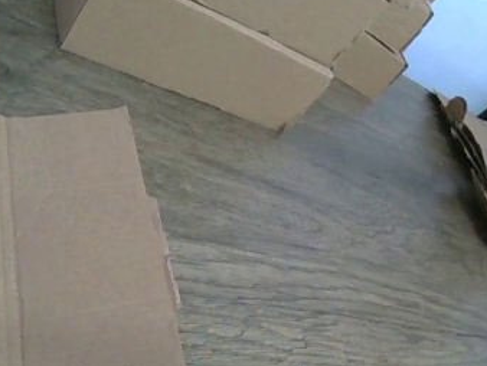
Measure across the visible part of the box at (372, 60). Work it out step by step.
Real size ≈ 5.2 cm
Edge pixels: (354, 88), (384, 45)
Apparent size = √((384 - 354)² + (88 - 45)²) = 52 px
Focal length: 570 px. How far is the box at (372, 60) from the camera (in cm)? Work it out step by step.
Depth = focal length · real size / apparent size = 570 · 5.2 / 52 = 57.0 cm
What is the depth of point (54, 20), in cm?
34.1
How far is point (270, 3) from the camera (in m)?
0.342
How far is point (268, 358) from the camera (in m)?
0.292
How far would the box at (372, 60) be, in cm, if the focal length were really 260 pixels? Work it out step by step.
Depth = focal length · real size / apparent size = 260 · 5.2 / 52 = 26.0 cm
